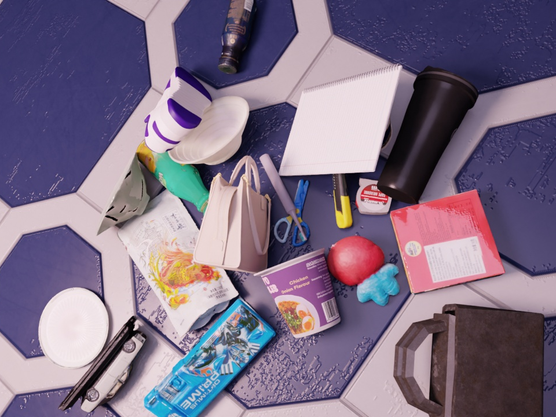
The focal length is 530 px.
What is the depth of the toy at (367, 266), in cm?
89.6
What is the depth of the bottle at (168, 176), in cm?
102.3
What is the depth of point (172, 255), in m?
0.972
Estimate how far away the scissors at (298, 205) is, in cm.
97.2
